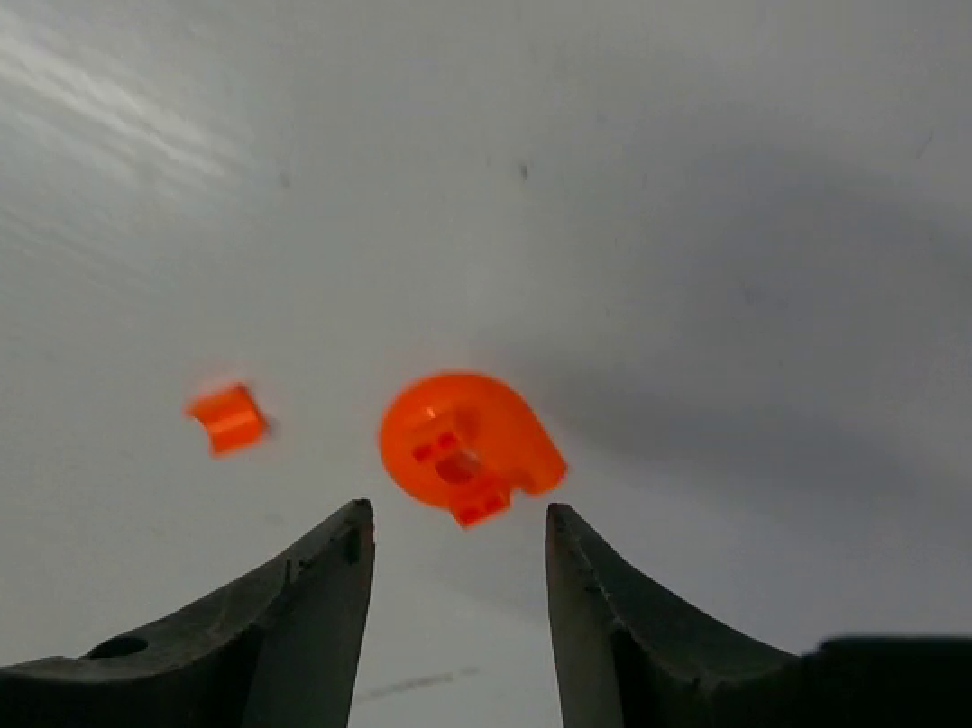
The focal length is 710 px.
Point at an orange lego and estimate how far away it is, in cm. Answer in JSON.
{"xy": [464, 442], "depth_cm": 19.5}
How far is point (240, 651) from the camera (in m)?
0.07
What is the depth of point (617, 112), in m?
0.17
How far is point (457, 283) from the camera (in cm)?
18.6
